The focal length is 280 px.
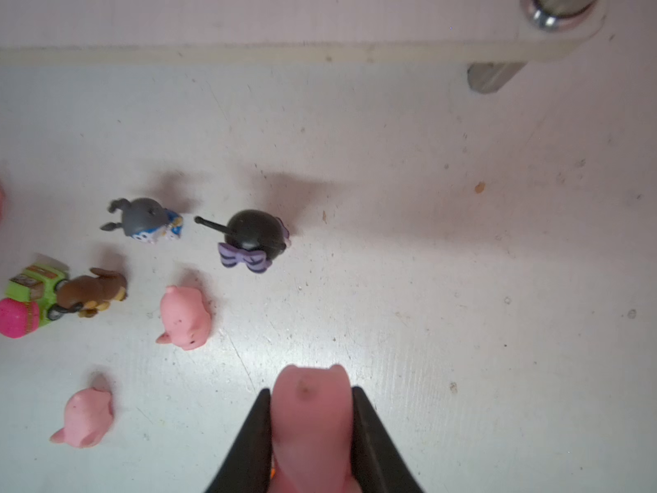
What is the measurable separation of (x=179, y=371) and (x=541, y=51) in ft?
1.018

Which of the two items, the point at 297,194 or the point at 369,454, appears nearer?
the point at 369,454

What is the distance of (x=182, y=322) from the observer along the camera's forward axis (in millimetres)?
198

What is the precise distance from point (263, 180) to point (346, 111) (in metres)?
0.079

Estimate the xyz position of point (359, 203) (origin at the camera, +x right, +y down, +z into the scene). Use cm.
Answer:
(2.2, -3.0, 20.9)

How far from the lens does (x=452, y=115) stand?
0.665 feet

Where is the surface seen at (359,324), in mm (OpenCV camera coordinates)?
(22, 56, 215)

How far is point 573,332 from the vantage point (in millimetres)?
207

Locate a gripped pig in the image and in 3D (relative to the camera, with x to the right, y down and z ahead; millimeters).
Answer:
(311, 426), at (-5, 48, 79)

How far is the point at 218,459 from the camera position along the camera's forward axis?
230 millimetres

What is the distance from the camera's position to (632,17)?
0.194m

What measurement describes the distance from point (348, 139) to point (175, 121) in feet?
0.454

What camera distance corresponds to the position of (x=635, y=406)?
20.8 cm

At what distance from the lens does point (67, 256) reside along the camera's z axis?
22.7cm

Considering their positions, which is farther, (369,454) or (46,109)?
(46,109)

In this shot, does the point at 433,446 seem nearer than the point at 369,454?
No

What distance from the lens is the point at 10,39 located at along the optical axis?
15.1 centimetres

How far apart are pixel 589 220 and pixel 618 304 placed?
58 millimetres
